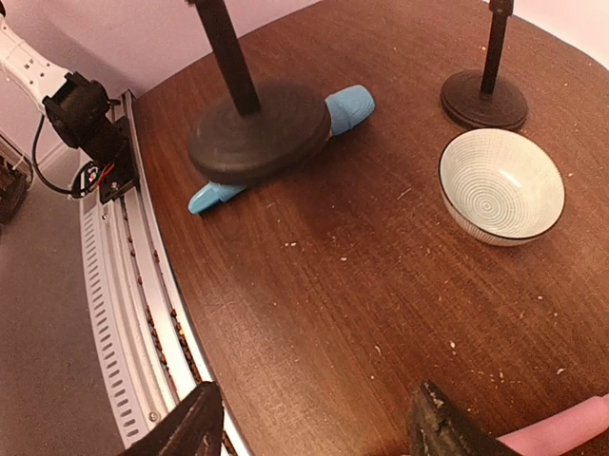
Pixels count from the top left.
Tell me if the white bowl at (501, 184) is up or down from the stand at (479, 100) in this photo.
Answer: down
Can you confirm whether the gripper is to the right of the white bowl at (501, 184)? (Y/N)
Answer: N
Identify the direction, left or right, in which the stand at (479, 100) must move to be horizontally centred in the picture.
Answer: left
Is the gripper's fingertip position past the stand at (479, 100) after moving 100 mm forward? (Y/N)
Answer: N
